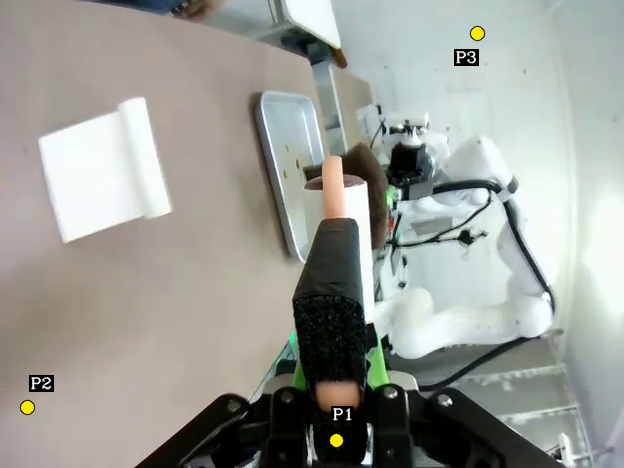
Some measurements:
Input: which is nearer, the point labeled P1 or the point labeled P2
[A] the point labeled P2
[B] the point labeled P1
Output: B
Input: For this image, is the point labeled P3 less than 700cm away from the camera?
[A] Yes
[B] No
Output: A
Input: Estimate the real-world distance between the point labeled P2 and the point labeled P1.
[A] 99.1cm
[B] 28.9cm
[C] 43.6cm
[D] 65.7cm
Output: B
